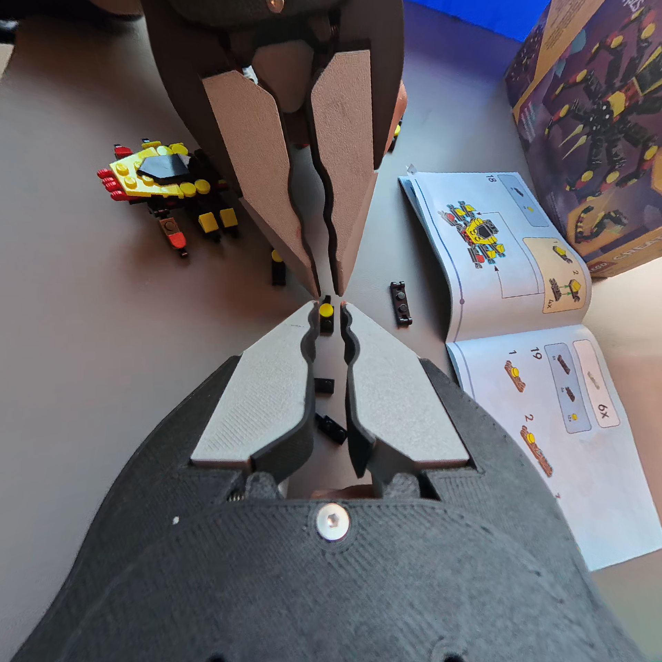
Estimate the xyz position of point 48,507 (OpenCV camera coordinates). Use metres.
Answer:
(-0.127, 0.079, 0.125)

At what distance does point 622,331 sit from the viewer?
0.196 m

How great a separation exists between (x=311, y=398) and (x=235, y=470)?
1.03 inches

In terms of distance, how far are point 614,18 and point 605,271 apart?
148 mm

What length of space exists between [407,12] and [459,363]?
1.071 feet

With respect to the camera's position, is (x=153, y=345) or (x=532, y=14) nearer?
(x=153, y=345)

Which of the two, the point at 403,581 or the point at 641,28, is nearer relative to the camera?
the point at 403,581

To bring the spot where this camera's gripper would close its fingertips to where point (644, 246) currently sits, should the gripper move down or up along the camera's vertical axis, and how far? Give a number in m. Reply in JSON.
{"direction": "up", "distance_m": 0.036}

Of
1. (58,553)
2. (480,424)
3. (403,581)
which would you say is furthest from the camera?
(58,553)

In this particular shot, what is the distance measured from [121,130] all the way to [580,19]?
0.311 m

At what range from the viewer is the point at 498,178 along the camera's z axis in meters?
0.214

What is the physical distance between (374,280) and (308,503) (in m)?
0.147

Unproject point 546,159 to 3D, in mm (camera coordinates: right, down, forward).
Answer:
(162, -129, 209)

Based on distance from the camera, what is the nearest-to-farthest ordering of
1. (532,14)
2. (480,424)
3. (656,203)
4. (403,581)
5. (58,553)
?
(403,581) → (480,424) → (58,553) → (656,203) → (532,14)

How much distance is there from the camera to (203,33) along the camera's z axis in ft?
0.320

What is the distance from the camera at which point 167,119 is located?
0.189 m

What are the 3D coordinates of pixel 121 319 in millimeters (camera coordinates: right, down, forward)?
(-114, -6, 151)

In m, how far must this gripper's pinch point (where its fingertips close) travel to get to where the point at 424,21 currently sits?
0.304

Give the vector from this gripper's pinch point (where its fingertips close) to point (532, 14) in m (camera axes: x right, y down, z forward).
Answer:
(0.180, -0.268, 0.095)

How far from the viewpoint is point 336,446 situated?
0.492 ft

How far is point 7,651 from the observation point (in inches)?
4.38

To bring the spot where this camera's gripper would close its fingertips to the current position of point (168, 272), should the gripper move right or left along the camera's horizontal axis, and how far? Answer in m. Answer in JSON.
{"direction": "left", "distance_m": 0.094}

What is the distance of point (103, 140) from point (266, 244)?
0.409 ft

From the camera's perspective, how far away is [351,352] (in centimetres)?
10.9

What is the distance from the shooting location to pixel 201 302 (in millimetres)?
160

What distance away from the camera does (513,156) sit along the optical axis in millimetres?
227

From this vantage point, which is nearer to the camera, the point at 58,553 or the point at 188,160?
the point at 58,553
